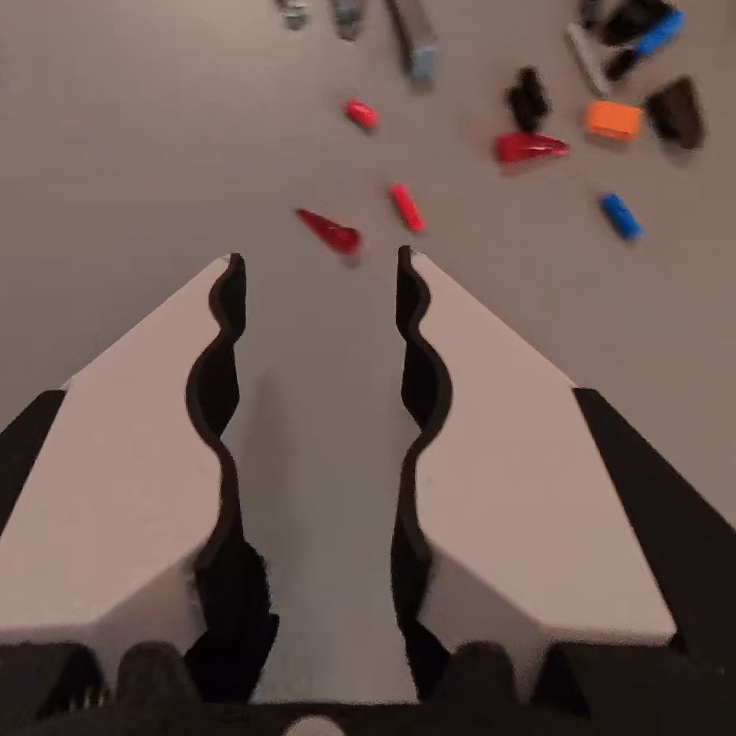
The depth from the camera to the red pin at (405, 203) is 19.6 centimetres.
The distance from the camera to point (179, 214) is 19.4 centimetres.
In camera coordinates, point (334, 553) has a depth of 20.7 centimetres.
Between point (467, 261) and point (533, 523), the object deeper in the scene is point (467, 261).
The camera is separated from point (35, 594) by 6.5 centimetres.
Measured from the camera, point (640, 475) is 8.4 centimetres away.
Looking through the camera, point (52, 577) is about 6.6 centimetres away.
